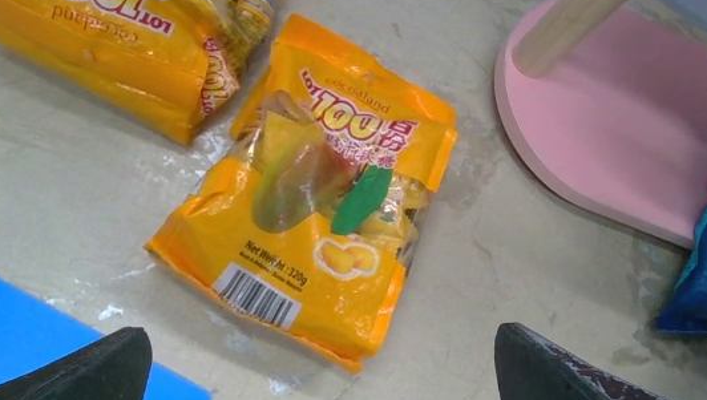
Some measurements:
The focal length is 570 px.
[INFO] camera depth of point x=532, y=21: 44.3 centimeters.
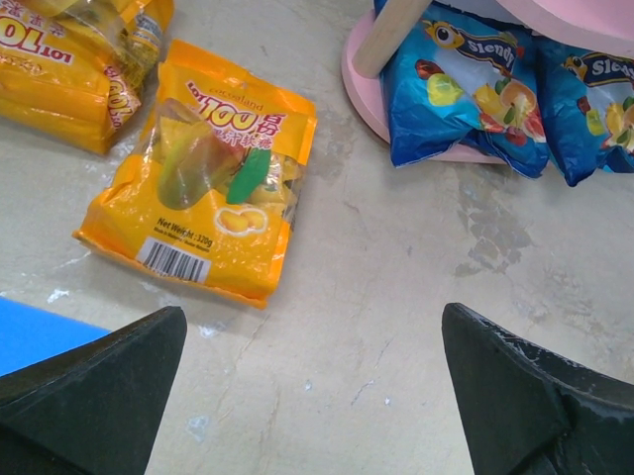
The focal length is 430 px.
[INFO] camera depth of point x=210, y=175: 28.8 centimeters.
